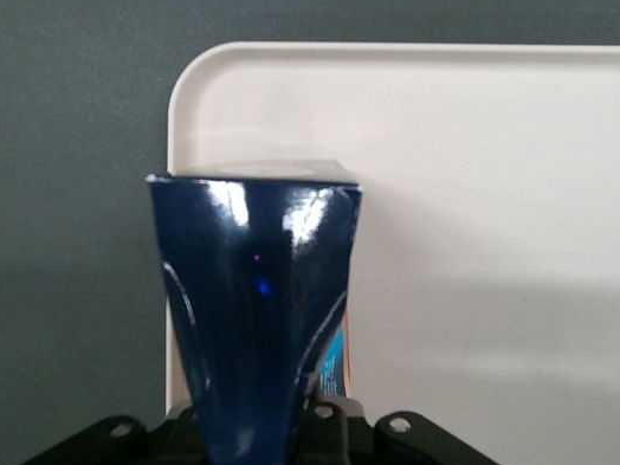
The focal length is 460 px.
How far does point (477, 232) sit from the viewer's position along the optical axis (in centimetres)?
19.7

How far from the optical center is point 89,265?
0.206 m

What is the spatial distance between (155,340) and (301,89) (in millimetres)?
129

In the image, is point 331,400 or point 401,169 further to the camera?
point 401,169

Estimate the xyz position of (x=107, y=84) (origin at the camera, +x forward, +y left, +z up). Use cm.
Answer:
(20.0, 9.0, 6.6)

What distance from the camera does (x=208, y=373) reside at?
0.317ft

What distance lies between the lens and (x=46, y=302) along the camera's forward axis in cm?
20.8

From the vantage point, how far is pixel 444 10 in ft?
0.639

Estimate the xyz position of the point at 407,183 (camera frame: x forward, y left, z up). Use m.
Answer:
(0.196, -0.042, 0.021)

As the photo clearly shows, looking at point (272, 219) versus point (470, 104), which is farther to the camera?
point (470, 104)

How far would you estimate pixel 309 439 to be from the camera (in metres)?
0.103

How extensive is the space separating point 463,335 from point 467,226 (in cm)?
4.7

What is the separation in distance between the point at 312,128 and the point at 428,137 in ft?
0.162

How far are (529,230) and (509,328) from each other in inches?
1.70

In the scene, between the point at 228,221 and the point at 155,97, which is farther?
the point at 155,97

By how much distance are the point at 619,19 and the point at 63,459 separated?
0.250 metres

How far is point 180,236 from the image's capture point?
0.314ft

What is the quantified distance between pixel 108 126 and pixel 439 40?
5.87 inches

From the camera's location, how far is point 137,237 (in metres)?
0.204

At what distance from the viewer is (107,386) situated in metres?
0.210

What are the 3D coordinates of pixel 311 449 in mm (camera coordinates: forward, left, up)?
(96, 0, -45)
